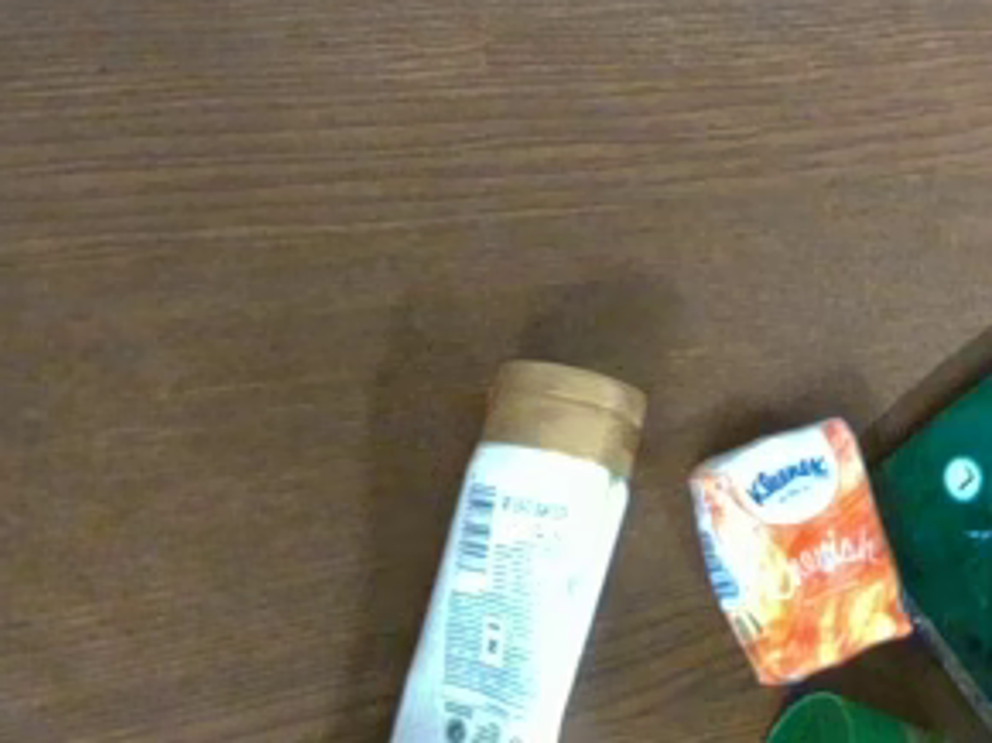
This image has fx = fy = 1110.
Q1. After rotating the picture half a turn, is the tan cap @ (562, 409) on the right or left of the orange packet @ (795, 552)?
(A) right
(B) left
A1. A

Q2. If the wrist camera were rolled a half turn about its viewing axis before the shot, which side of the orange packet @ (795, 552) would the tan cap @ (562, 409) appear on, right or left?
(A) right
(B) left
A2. A

